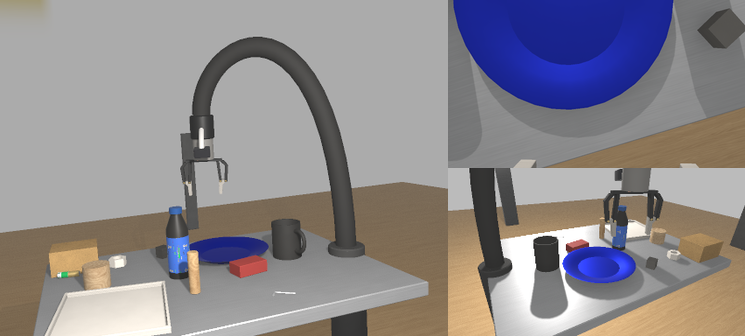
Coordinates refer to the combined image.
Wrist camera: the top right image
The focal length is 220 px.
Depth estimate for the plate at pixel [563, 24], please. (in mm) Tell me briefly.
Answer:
Seen from the camera, the plate at pixel [563, 24] lies at a depth of 249mm.
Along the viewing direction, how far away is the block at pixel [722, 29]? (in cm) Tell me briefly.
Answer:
Along the camera's viewing axis, the block at pixel [722, 29] is 21.9cm out.
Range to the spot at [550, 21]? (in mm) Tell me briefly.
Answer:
From the viewpoint of this photo, the spot at [550, 21] is 249mm away.
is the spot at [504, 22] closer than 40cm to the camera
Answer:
yep
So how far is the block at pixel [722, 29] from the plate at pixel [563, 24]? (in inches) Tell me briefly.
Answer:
The straight-line distance between the block at pixel [722, 29] and the plate at pixel [563, 24] is 6.5in.
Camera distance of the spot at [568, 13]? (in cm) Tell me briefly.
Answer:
The camera sees the spot at [568, 13] at a depth of 24.6cm.
